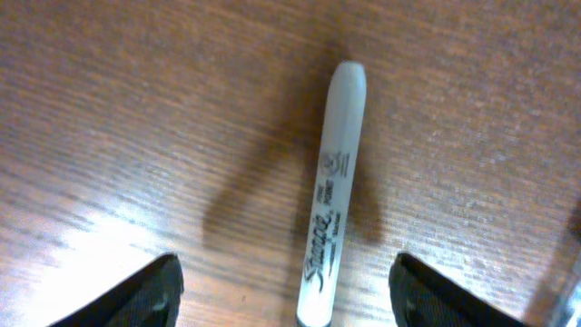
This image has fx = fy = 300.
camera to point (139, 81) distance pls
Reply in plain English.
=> Maybe 9.2 cm.
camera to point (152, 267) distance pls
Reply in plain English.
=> Maybe 8.1 cm.
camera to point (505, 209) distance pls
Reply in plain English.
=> Maybe 9.8 cm.
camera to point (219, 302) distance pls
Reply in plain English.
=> Maybe 11.4 cm.
